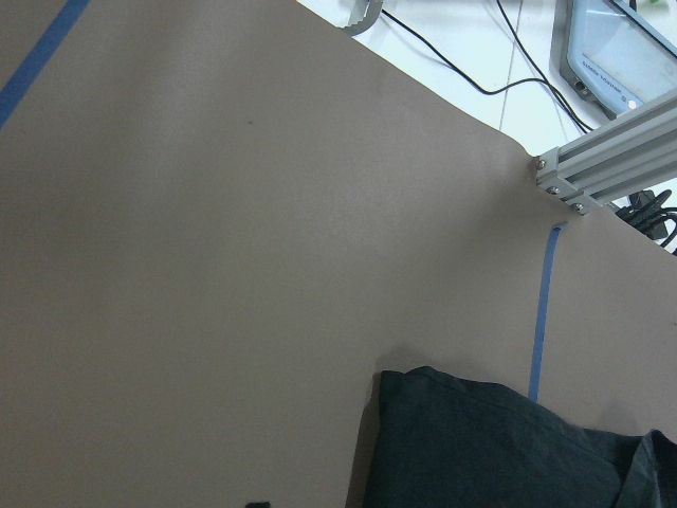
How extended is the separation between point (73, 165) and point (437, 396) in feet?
0.869

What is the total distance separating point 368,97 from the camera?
1.248ft

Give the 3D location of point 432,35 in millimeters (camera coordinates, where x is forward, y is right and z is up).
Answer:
(592, 112, 267)

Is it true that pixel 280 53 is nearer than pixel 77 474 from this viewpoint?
No

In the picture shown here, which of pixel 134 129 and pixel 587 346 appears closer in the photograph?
pixel 134 129

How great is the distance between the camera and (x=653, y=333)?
0.475 meters

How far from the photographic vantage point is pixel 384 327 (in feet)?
1.101

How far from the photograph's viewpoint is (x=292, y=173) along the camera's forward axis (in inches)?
13.08

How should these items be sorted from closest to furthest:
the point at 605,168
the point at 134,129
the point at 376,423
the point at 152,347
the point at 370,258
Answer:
the point at 152,347 < the point at 134,129 < the point at 376,423 < the point at 370,258 < the point at 605,168

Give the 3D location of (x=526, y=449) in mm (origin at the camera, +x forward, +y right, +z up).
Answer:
(359, 137, -141)

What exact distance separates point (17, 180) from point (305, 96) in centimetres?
18.9

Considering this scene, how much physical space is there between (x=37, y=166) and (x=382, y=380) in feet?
0.771

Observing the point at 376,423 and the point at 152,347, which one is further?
the point at 376,423

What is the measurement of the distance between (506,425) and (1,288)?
0.327 m

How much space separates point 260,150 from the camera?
325 millimetres

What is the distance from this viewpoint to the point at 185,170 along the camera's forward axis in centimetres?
29.8

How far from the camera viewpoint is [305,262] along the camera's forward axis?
32.0 cm

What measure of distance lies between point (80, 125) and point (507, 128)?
0.499 m

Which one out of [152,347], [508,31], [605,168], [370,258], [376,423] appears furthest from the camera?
[508,31]

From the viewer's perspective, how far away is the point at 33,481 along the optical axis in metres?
0.226

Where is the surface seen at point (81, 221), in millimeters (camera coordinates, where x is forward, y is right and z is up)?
(264, -138, 19)

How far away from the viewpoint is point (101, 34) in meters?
0.295

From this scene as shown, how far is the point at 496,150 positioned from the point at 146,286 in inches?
12.30
